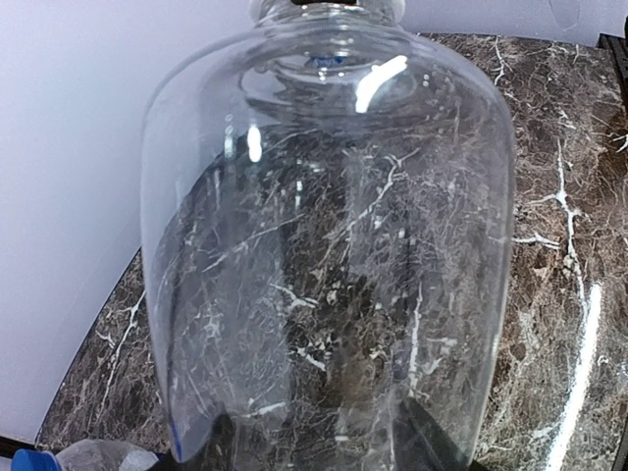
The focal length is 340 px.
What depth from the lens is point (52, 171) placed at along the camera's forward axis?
41.9 centimetres

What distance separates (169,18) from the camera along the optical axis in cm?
50.5

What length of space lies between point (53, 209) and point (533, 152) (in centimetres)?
69.8

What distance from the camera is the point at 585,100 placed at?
358 mm

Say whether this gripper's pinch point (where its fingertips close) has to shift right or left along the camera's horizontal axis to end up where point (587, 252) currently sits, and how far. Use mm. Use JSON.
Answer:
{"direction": "right", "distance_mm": 288}

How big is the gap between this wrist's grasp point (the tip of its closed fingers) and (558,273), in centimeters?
30.6

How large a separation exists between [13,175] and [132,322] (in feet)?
0.973

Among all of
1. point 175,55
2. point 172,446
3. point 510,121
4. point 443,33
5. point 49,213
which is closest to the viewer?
point 172,446

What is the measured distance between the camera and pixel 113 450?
6.14 inches

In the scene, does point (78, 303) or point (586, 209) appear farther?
point (78, 303)

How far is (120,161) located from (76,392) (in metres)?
0.399

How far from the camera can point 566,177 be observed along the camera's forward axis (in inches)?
12.44

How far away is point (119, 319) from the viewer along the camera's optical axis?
0.474m

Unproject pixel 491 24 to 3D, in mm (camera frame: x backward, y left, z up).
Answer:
(-565, -409, 466)

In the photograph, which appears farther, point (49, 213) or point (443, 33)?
point (443, 33)

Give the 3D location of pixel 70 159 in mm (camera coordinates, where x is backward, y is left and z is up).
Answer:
(-439, 376, 121)

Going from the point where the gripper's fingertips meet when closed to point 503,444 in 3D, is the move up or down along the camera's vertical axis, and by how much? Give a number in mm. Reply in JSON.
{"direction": "down", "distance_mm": 121}

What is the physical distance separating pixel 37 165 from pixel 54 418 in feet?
1.390

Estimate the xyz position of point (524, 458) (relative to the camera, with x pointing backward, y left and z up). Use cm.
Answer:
(-19.6, -18.2, -18.5)

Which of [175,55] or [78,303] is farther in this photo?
[175,55]

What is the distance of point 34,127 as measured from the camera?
1.239 ft

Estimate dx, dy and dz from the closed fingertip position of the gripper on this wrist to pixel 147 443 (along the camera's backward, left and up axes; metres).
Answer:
(-0.242, 0.199, -0.204)

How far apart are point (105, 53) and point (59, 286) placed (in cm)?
39.6

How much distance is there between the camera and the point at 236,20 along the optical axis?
627mm

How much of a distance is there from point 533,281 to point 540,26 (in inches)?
23.87

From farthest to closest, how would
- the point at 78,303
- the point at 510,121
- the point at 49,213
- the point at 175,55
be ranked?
the point at 175,55 → the point at 78,303 → the point at 49,213 → the point at 510,121

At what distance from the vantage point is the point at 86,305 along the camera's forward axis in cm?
50.7
